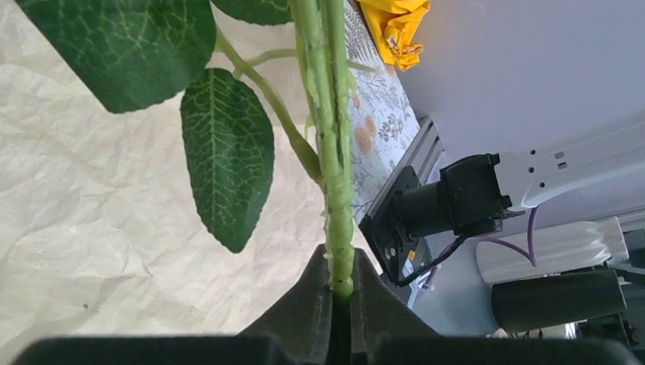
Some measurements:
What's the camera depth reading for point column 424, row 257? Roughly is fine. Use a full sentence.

The image puts point column 424, row 257 at a depth of 22 inches.

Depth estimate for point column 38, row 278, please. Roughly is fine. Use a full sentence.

Point column 38, row 278 has a depth from the camera of 8 inches.

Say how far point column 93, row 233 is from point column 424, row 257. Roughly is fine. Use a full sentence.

The straight-line distance between point column 93, row 233 and point column 424, row 257 is 17 inches.

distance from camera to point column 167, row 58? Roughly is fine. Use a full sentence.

Point column 167, row 58 has a depth from the camera of 4 inches.

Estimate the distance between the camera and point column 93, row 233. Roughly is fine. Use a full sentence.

From the viewpoint of this photo, point column 93, row 233 is 9 inches away.

